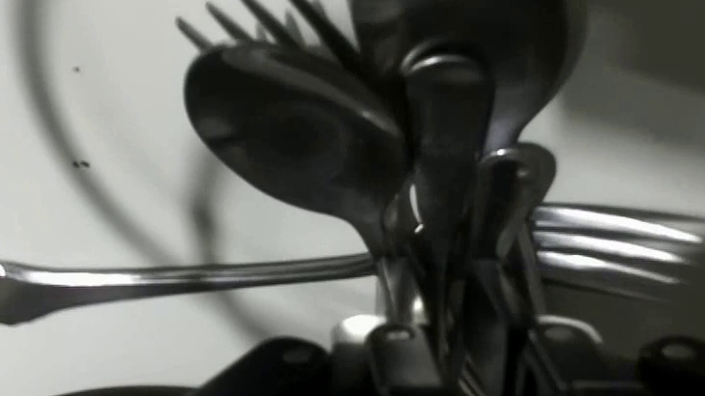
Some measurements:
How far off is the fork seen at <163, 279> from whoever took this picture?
The depth is 7.1 inches.
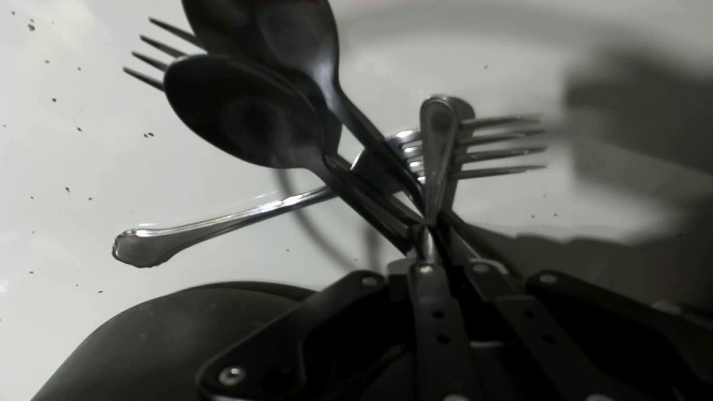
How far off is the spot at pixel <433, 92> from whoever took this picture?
The depth is 5.9 inches.
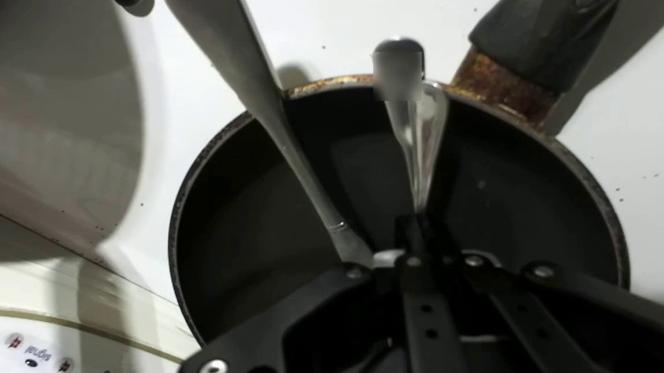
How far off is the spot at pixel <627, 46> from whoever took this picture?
The depth is 6.5 inches.
